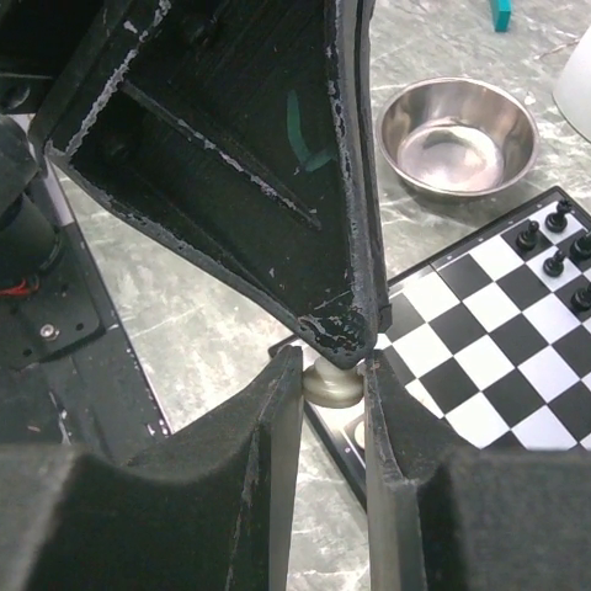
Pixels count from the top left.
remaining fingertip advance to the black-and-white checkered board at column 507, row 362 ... 12.7 cm.
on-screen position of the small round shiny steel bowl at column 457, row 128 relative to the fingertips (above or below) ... Above.
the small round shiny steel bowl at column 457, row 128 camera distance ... 50.5 cm.
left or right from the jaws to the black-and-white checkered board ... Right.
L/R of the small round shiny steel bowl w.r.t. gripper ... Right.
